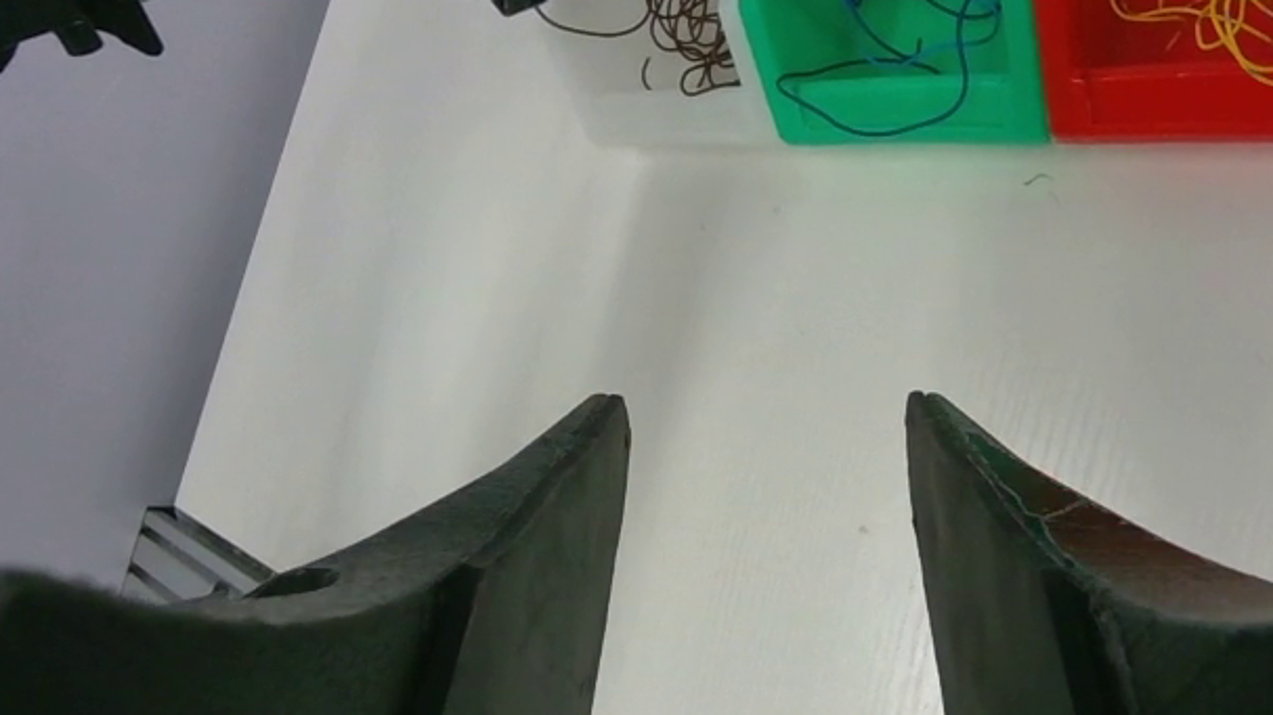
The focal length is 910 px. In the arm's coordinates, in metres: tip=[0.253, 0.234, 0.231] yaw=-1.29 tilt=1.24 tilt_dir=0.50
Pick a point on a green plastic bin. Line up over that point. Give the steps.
Green plastic bin: at (791, 1)
Going straight down, the gripper lands at: (1099, 496)
Error right in the picture ≈ -0.090 m
Error up in the picture ≈ 0.205 m
Picture right, in the arm's axes = (cos(yaw), sin(yaw)) = (cos(-1.29), sin(-1.29)) = (0.277, -0.961)
Picture up, in the arm's axes = (-sin(yaw), cos(yaw)) = (0.961, 0.277)
Move = error right × picture right + error up × picture up = -0.090 × (0.277, -0.961) + 0.205 × (0.961, 0.277) = (0.172, 0.143) m
Goal = tip + move = (0.253, 0.234) + (0.172, 0.143) = (0.425, 0.377) m
Length of the move = √(0.172² + 0.143²) = 0.224 m
Already lined up (within 0.02 m)? 0.224 ≥ 0.02, so no
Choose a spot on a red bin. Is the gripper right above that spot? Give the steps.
Red bin: at (1144, 89)
Going straight down, the gripper lands at: (1099, 496)
Error right in the picture ≈ 0.039 m
Error up in the picture ≈ 0.131 m
Picture right, in the arm's axes = (cos(yaw), sin(yaw)) = (cos(-1.29), sin(-1.29)) = (0.277, -0.961)
Picture up, in the arm's axes = (-sin(yaw), cos(yaw)) = (0.961, 0.277)
Move = error right × picture right + error up × picture up = 0.039 × (0.277, -0.961) + 0.131 × (0.961, 0.277) = (0.137, -0.001) m
Goal = tip + move = (0.253, 0.234) + (0.137, -0.001) = (0.390, 0.233) m
Length of the move = √(0.137² + (-0.001)²) = 0.137 m
Lined up (within 0.02 m)? 0.137 ≥ 0.02, so no
